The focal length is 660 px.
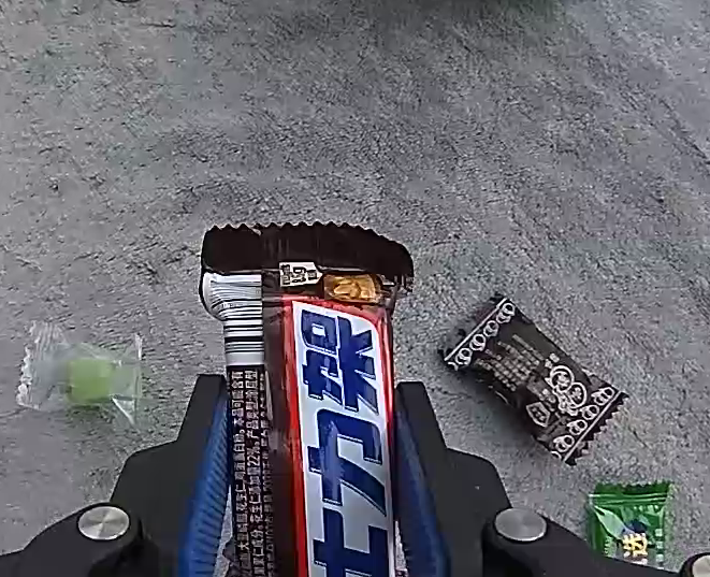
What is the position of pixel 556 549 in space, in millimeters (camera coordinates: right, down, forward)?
(25, 32, 75)

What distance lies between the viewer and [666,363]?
0.193 m

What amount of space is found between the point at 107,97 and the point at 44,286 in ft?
0.248

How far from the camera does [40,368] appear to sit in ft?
0.577

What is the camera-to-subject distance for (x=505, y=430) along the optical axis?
0.182 metres

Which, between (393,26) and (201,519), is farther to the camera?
(393,26)

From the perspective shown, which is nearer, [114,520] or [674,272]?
[114,520]

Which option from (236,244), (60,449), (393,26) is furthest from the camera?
(393,26)

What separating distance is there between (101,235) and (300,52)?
10.0 cm

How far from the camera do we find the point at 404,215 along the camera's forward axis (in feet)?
0.681

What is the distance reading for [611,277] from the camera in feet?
0.669

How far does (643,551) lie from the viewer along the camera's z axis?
16.5cm

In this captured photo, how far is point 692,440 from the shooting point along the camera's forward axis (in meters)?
0.183

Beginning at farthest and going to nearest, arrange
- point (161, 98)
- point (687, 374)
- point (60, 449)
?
point (161, 98), point (687, 374), point (60, 449)

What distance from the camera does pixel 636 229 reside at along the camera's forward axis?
8.34 inches

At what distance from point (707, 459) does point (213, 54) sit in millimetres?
220

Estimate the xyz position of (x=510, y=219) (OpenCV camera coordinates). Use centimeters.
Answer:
(5.1, -2.2, 21.0)

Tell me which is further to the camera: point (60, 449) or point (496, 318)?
point (496, 318)

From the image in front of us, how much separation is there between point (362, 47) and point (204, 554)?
20.0 cm

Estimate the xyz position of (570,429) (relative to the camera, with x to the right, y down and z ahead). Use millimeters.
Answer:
(61, 40, 176)

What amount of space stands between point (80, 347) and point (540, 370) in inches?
5.15

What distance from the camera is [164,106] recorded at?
0.720 feet

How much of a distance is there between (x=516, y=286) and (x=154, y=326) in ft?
0.359
